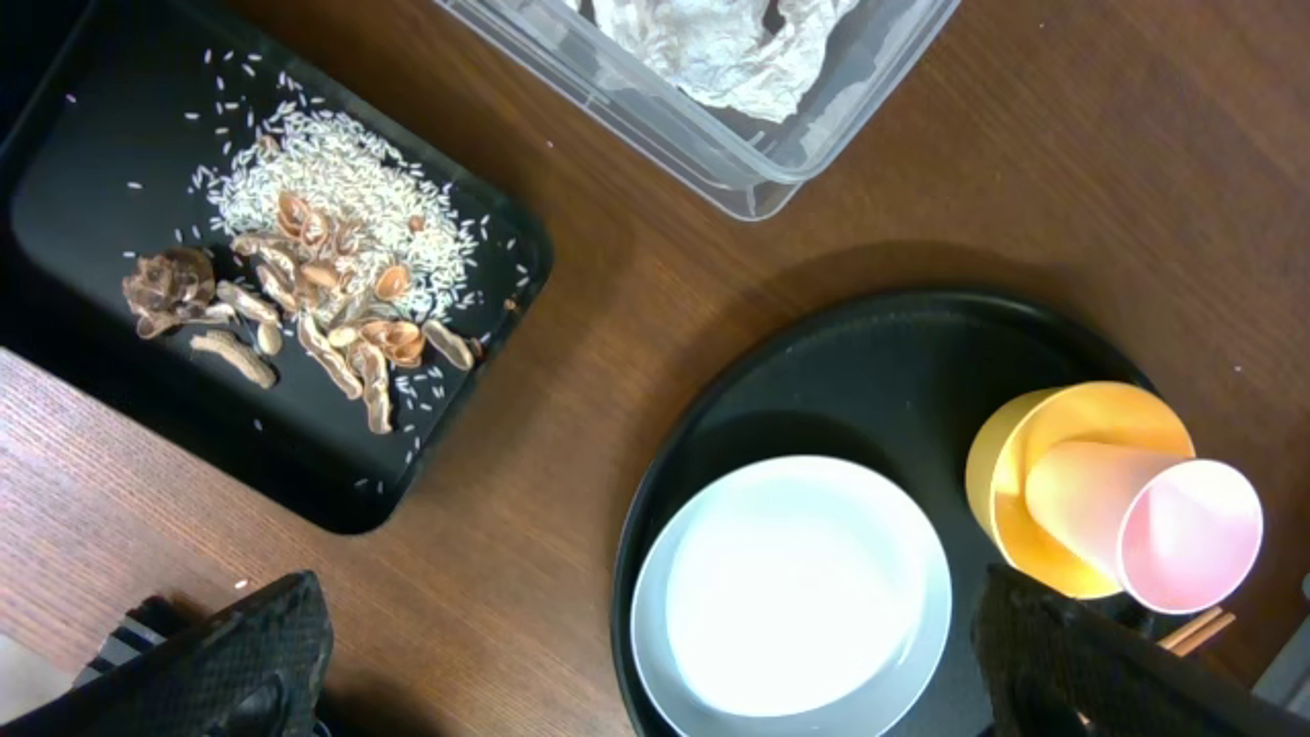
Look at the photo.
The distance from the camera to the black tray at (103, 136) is 13 inches.
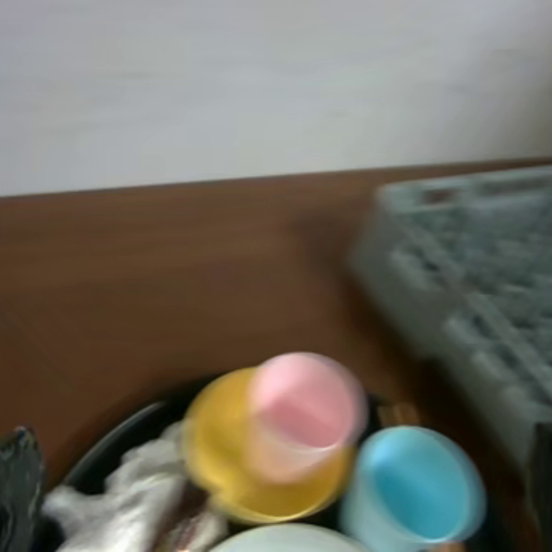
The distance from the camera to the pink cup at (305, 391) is 14 inches.
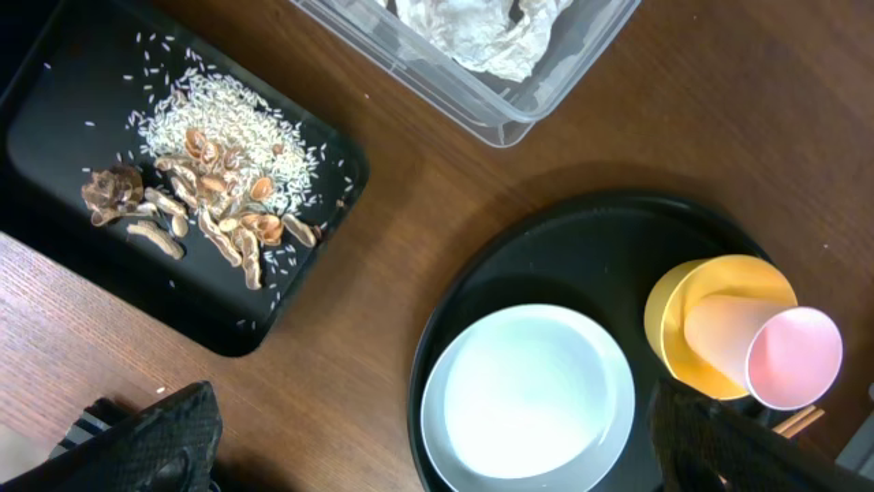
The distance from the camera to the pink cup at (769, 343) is 12 inches.
